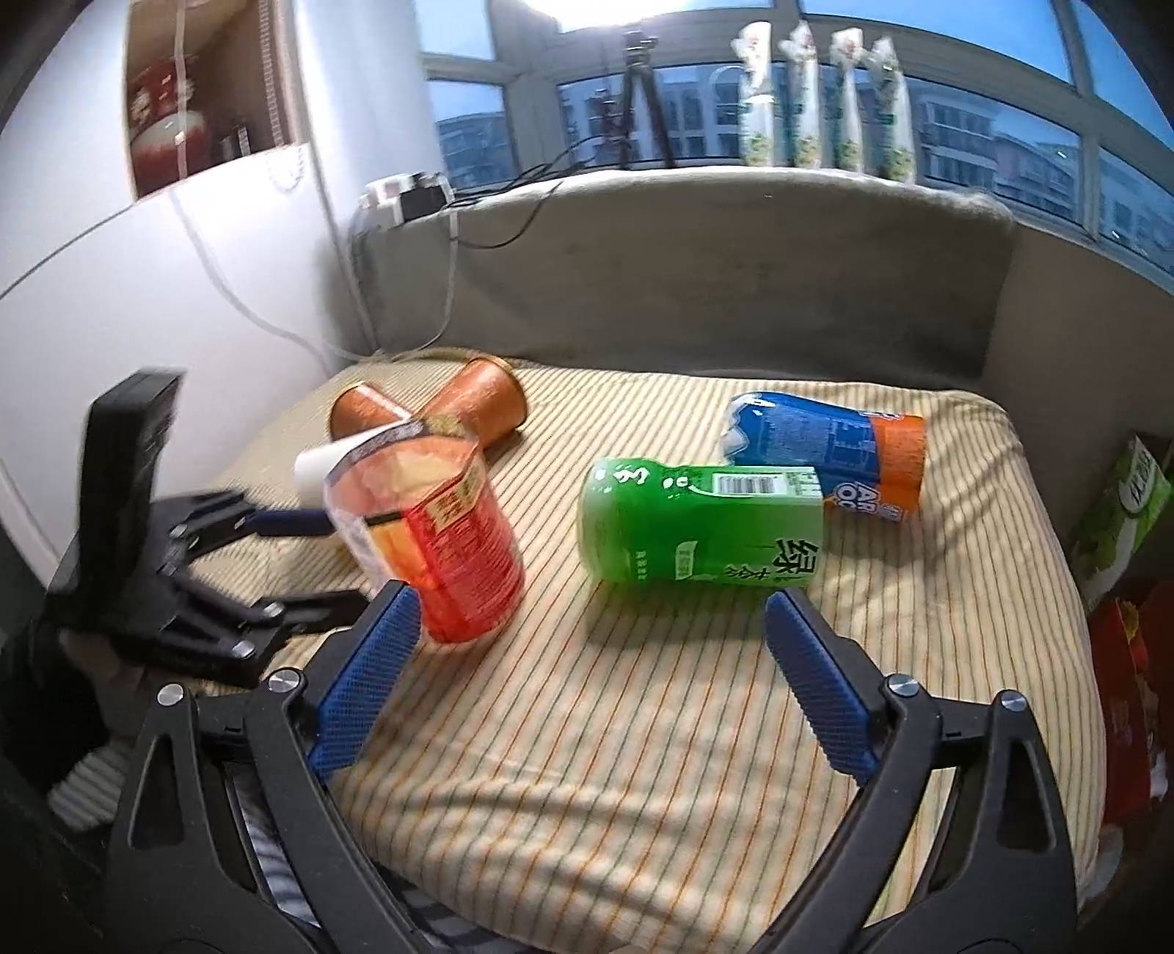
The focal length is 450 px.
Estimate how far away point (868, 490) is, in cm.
21.6
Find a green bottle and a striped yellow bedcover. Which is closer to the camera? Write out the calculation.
Green bottle: pixel (650, 521), depth ≈ 20.3 cm
Striped yellow bedcover: pixel (613, 773), depth ≈ 15.6 cm
Depths: 15.6 < 20.3
Closer: striped yellow bedcover
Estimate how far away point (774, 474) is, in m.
0.21
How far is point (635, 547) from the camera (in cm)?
20.4
